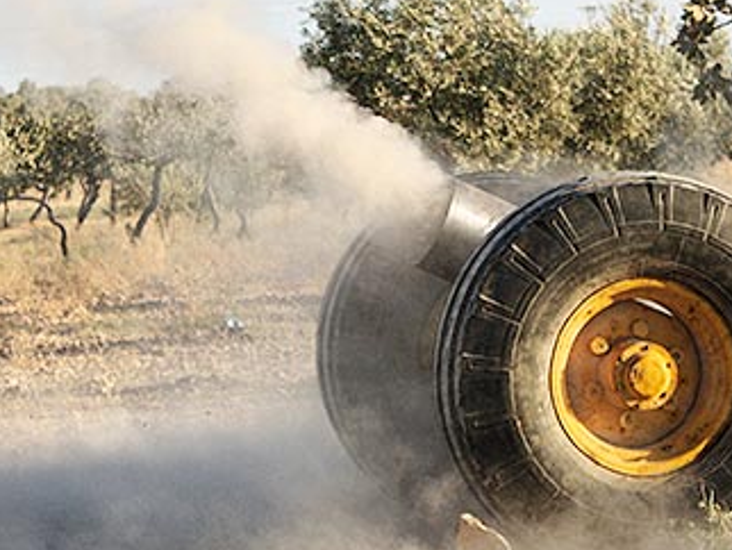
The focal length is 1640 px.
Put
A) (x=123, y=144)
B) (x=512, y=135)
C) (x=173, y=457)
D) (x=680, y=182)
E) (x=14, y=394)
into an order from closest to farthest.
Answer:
1. (x=680, y=182)
2. (x=173, y=457)
3. (x=14, y=394)
4. (x=512, y=135)
5. (x=123, y=144)

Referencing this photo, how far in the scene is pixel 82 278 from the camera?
26824 mm

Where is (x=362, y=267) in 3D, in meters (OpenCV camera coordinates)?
(-0.01, -0.04, 7.49)

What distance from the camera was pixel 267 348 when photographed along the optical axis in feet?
52.7

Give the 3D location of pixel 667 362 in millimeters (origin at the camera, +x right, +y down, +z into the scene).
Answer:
(1184, 343, 6412)

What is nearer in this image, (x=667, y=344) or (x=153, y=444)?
(x=667, y=344)

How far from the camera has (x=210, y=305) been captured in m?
22.1

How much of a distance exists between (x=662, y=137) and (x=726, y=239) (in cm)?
2399

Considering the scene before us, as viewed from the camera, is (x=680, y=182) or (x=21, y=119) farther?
(x=21, y=119)

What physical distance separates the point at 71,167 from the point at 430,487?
118 feet

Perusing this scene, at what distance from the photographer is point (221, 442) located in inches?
394

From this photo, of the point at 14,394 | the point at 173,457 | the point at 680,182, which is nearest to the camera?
the point at 680,182

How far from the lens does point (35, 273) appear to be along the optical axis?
95.9 feet

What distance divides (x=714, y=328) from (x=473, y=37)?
1995 centimetres

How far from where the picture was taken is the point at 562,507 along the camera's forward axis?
243 inches

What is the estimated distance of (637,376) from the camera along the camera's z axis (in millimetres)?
6344

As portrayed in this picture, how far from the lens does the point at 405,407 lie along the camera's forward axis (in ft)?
23.2

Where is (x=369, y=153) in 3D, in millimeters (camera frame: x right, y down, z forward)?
(15, -517, 7017)

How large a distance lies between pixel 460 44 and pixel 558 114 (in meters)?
1.92

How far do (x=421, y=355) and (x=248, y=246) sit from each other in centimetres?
2896

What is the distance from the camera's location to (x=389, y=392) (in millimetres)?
7198

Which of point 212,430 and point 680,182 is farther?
point 212,430

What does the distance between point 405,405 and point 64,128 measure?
33866mm
